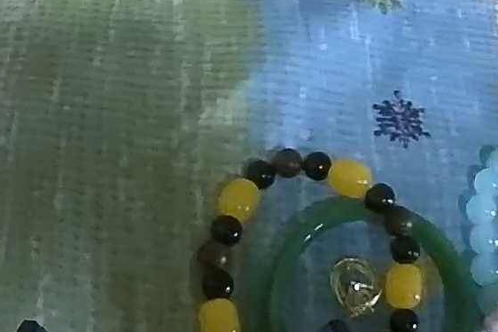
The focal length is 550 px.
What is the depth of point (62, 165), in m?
0.175
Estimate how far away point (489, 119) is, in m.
0.192
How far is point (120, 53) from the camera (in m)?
0.192
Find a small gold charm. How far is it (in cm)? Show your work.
Position in the image: (356, 288)
Endpoints: (341, 259), (369, 311)
Span in pixels = √((369 - 341)² + (311 - 259)²) = 59 px
True span ≈ 1.9 cm
Distance from the camera = focal length · true span / span in pixels = 550 · 1.9 / 59 = 17.7 cm
